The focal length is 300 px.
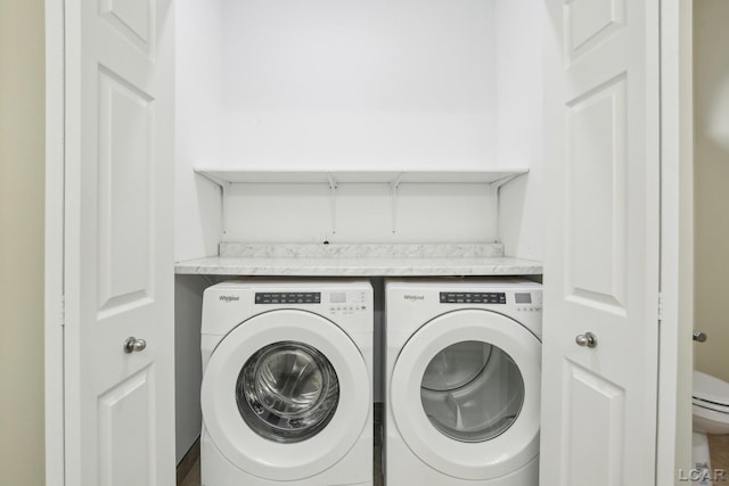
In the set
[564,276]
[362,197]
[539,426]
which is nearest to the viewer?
[564,276]

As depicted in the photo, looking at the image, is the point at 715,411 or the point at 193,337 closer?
the point at 715,411

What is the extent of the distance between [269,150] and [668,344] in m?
1.91

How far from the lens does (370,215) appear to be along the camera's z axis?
6.09ft

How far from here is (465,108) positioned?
188cm

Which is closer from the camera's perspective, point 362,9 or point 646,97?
point 646,97

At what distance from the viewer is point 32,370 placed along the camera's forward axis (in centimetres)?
72

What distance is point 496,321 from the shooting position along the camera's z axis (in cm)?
114

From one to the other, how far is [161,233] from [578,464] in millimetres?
1462

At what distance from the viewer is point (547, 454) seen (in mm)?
1029

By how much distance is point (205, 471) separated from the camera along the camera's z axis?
1.15m

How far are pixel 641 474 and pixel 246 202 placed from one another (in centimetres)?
195

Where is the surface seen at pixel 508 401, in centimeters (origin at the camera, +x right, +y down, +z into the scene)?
(59, 64, 122)

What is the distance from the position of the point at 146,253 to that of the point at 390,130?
57.9 inches

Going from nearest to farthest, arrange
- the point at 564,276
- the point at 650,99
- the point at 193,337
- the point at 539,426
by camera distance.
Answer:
1. the point at 650,99
2. the point at 564,276
3. the point at 539,426
4. the point at 193,337

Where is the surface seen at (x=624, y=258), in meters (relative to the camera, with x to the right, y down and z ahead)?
(0.66, 0.04, 0.76)

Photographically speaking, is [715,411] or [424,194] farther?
[424,194]

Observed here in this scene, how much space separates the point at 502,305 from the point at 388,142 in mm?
1187

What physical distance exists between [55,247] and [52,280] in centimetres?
7

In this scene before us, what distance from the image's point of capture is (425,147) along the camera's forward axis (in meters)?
1.88

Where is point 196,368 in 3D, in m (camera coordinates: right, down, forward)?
(-0.87, 0.65, 1.55)

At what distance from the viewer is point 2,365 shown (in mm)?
708

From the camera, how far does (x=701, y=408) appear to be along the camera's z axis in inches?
41.7
